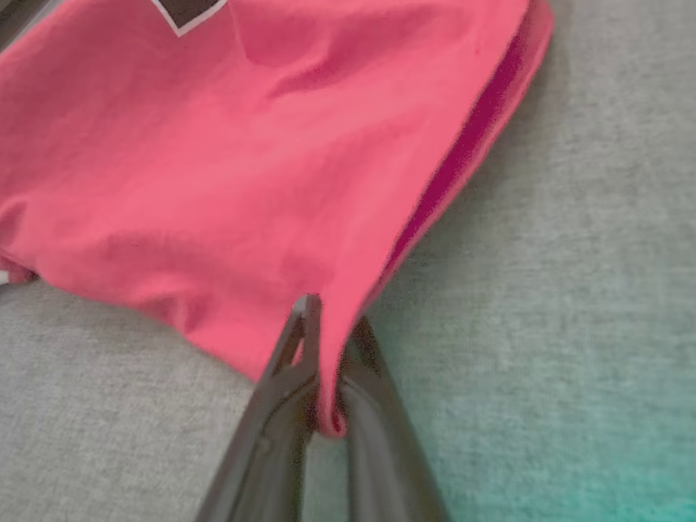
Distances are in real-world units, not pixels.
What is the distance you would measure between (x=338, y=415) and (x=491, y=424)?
0.090 ft

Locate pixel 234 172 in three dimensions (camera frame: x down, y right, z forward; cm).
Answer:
(-2.5, -3.3, 12.8)

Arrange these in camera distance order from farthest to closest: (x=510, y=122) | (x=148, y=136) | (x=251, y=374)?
1. (x=148, y=136)
2. (x=510, y=122)
3. (x=251, y=374)

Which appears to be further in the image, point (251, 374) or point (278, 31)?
point (278, 31)

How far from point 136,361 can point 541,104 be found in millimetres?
126

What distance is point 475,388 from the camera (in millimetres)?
85

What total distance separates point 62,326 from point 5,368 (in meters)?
0.023

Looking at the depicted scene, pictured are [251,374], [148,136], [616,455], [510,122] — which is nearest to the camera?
[616,455]

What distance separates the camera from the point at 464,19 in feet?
0.465

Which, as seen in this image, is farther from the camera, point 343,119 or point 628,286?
point 343,119

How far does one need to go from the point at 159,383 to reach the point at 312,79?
0.365ft

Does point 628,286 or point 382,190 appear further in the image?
point 382,190

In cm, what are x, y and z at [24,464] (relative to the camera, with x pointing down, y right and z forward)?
(5.4, -8.6, 11.2)

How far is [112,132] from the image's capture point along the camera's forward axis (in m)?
0.153

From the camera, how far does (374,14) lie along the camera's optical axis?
0.487 ft

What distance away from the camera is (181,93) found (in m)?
0.165

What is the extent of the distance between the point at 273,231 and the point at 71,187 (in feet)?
0.247

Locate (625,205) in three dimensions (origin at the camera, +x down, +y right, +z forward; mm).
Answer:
(-11, 57, 95)

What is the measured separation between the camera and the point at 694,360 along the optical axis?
0.076m

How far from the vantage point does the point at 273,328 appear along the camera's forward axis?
0.105 m

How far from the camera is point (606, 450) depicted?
0.240 feet

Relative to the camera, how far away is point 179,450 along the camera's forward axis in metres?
0.098

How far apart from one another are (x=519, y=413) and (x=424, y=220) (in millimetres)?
45
